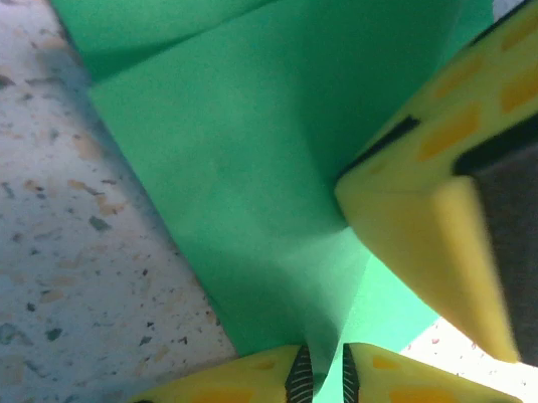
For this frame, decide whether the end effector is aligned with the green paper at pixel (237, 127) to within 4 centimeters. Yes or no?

No

